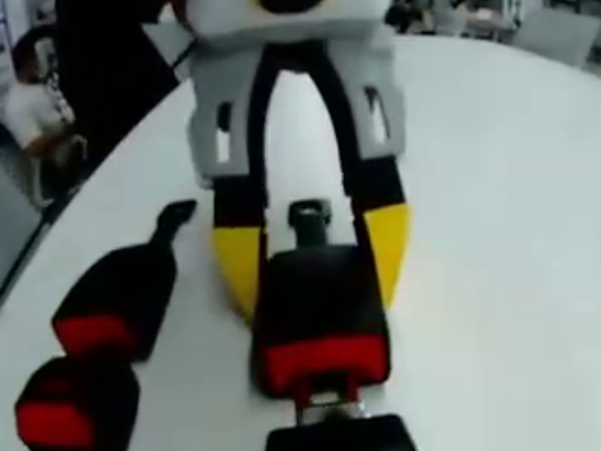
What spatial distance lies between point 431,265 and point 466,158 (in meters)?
0.17

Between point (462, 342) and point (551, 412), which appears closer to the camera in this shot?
point (551, 412)

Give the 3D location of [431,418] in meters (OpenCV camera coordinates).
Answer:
(0.048, 0.070, 0.128)

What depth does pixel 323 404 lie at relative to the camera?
0.13 meters

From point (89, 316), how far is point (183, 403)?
0.189 feet

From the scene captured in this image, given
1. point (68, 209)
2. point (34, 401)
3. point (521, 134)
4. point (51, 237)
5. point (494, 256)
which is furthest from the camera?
point (521, 134)

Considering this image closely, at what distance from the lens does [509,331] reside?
158mm

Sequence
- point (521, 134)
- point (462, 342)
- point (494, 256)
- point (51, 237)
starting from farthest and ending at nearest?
point (521, 134)
point (51, 237)
point (494, 256)
point (462, 342)

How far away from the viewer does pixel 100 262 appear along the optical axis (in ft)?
0.64

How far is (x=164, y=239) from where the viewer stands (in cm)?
25.0

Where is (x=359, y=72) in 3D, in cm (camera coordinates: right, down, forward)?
(2.4, -6.9, 16.7)

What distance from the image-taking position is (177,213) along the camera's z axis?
0.28 metres

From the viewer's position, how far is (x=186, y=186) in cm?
33.0

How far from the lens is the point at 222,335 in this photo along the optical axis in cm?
17.8

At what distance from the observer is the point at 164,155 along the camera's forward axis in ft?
1.37

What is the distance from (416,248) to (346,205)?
65 millimetres

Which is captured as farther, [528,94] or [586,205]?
[528,94]

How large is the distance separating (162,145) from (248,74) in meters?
0.32

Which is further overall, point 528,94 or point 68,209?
point 528,94

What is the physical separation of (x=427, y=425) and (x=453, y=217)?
6.01 inches

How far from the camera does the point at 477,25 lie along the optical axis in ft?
14.03

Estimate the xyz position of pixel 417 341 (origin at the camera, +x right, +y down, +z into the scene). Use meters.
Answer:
(0.051, 0.049, 0.161)

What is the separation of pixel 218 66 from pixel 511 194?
0.22 m
